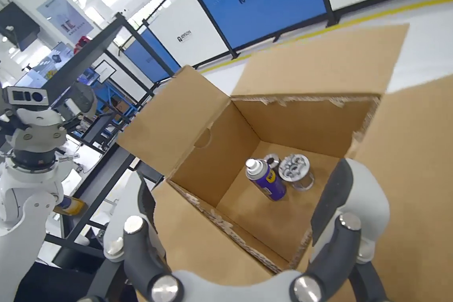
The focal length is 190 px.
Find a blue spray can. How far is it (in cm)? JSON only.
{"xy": [259, 172], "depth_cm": 33.5}
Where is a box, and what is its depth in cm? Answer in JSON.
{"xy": [206, 133], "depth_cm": 42.3}
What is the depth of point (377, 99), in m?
0.222
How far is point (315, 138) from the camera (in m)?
0.374
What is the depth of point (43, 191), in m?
0.321
